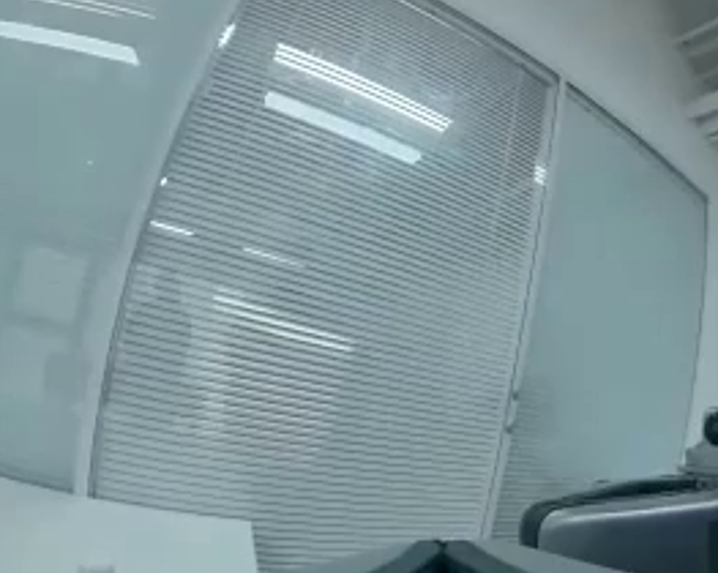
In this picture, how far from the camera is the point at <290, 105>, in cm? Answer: 106.8 cm.
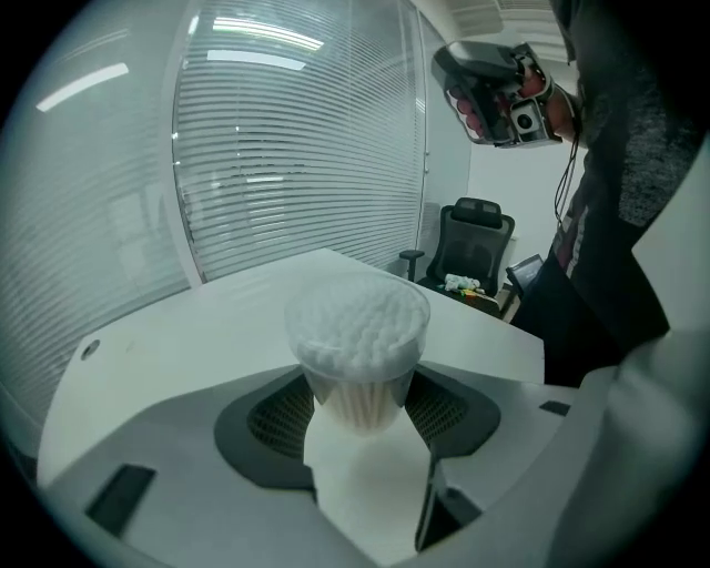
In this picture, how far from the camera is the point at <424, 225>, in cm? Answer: 101.3 cm.
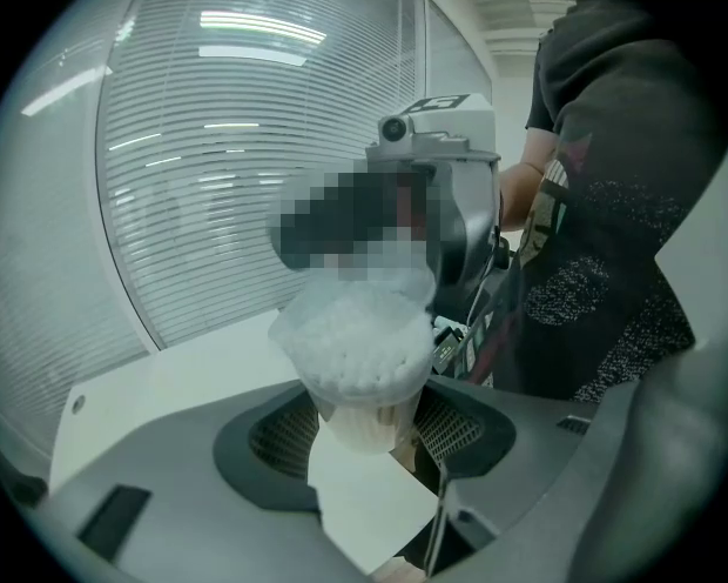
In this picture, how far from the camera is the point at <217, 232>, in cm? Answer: 35.5 cm.
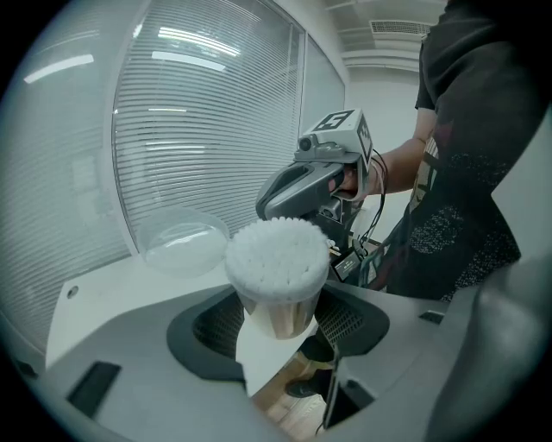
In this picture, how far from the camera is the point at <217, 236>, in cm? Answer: 56.7 cm.
